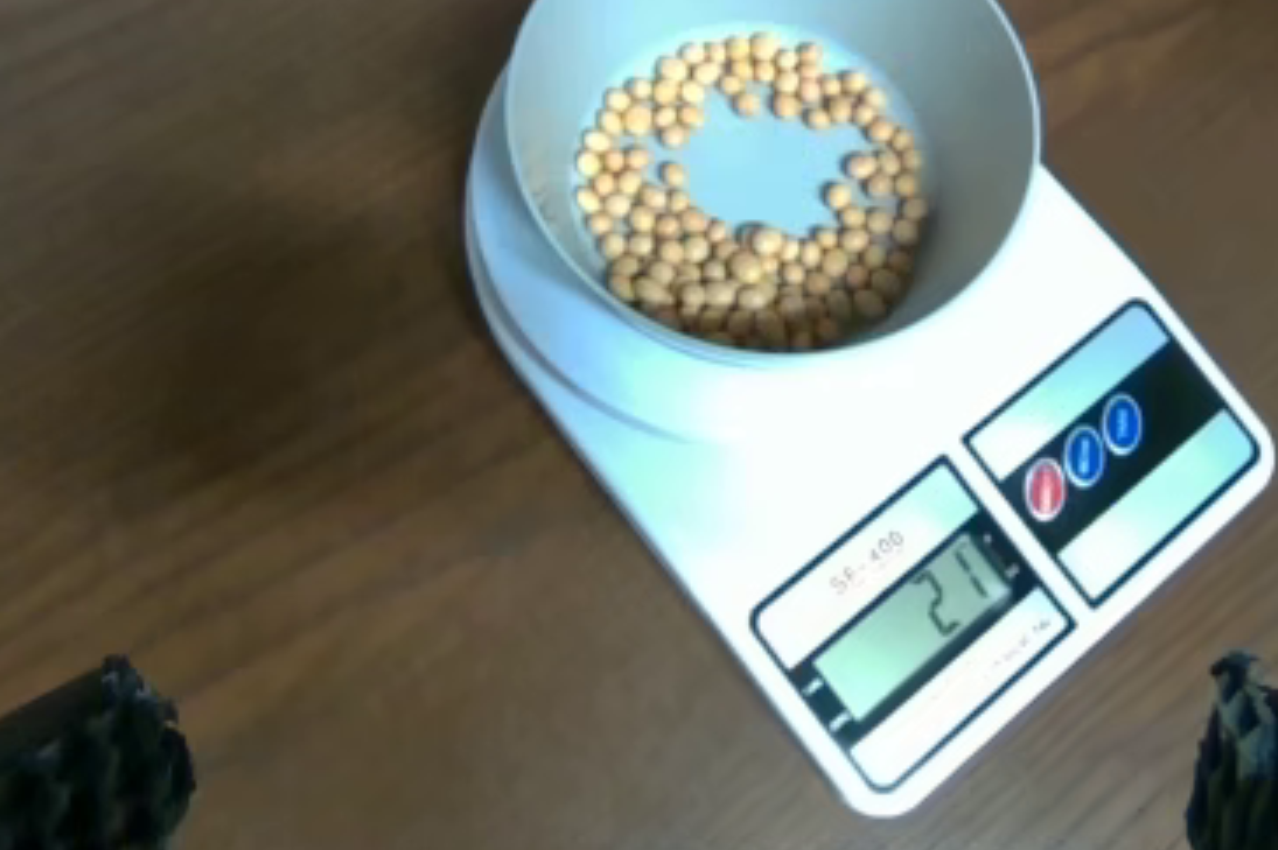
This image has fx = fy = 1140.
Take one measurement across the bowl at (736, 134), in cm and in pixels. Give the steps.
Physical span ≈ 11.9 cm
Opposite edges: (505, 97), (1031, 182)
Span in pixels = √((1031 - 505)² + (182 - 97)²) = 533 px
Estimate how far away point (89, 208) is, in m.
0.32
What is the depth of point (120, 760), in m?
0.09
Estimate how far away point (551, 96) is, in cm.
27.0
